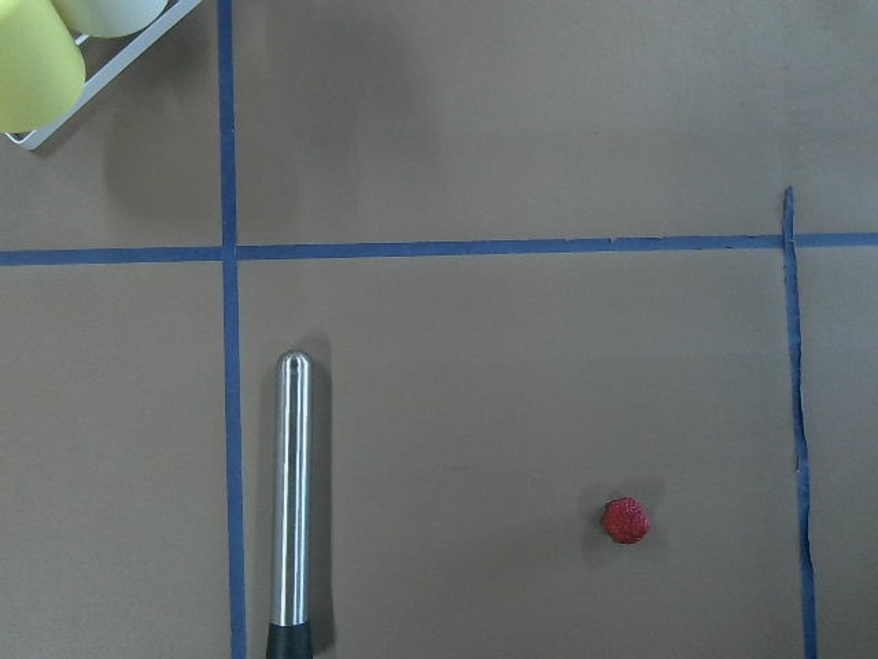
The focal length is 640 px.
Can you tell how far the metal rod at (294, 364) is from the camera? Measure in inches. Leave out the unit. 16.4
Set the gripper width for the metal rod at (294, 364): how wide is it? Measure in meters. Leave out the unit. 0.021
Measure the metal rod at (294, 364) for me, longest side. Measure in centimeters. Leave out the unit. 17.2
